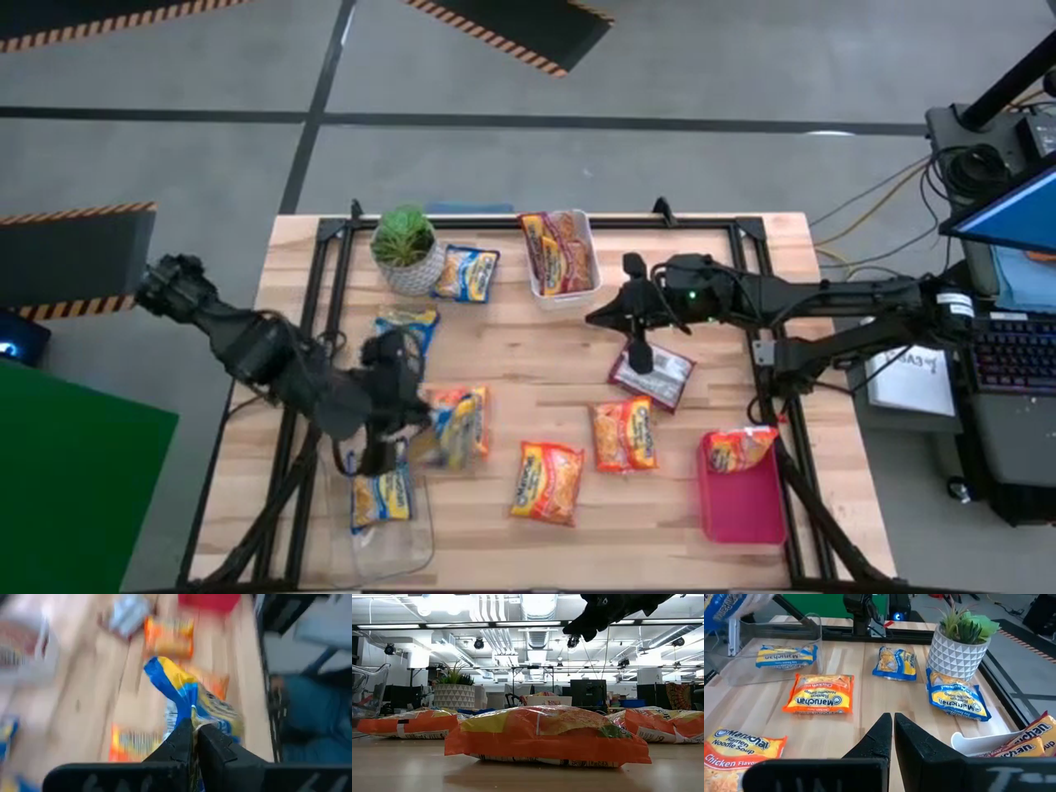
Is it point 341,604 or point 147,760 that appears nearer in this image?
point 147,760

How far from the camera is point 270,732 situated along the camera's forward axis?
0.415 meters

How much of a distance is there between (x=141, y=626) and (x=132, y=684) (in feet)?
0.583

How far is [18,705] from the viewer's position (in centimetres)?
38.2

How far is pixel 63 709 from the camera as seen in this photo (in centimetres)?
38.8

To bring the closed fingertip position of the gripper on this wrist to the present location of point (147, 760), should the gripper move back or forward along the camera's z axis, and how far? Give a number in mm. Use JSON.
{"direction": "back", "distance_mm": 51}

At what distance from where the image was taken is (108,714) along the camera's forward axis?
1.293ft

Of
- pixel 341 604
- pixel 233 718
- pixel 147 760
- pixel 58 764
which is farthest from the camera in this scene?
pixel 341 604

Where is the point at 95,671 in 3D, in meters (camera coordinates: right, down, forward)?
(-0.200, -0.057, 0.435)

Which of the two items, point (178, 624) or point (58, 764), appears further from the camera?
point (178, 624)

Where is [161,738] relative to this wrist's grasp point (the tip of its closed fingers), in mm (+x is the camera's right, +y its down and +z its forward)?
(-43, 75, 272)

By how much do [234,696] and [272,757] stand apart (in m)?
0.158

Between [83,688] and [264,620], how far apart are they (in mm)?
694

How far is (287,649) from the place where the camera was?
0.557 m

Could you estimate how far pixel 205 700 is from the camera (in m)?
0.123

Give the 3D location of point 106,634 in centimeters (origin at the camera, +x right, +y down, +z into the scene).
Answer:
(-19.2, -16.4, 48.3)

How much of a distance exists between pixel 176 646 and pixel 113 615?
0.192m

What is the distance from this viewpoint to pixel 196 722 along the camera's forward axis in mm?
97

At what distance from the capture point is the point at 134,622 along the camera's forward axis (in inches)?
18.66

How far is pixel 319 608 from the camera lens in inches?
24.18

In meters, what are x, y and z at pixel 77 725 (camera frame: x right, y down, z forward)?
(-0.213, 0.066, 0.377)

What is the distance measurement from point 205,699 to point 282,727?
0.394 meters

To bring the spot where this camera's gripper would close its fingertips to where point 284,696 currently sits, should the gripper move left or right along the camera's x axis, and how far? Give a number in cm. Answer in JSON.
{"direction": "right", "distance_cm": 24.0}

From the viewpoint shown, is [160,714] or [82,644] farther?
[82,644]

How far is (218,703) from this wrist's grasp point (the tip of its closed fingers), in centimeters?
3.1

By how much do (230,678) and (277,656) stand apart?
0.192 m

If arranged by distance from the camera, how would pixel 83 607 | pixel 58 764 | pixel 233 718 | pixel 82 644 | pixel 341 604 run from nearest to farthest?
pixel 233 718 → pixel 58 764 → pixel 82 644 → pixel 83 607 → pixel 341 604
